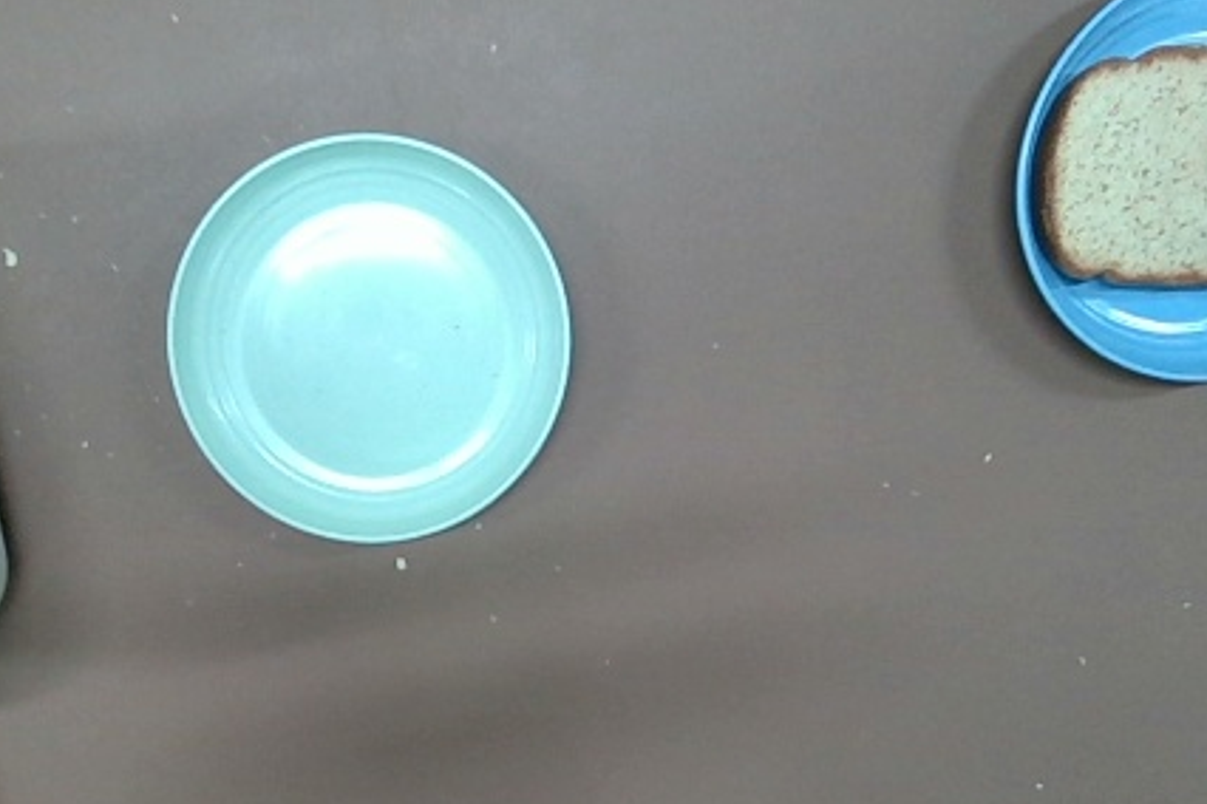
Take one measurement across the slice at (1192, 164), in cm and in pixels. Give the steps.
Actual span ≈ 11.0 cm
Endpoints: (1192, 46), (1192, 284)
Span in pixels = 284 - 46 = 238 px
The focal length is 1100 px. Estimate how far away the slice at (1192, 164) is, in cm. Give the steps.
Distance = focal length · actual span / span in pixels = 1100 · 11.0 / 238 = 50.8 cm
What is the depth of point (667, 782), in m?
0.61
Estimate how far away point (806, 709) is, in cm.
60.5
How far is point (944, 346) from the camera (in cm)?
56.2
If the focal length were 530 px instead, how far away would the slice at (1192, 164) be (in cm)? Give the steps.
Distance = focal length · actual span / span in pixels = 530 · 11.0 / 238 = 24.5 cm
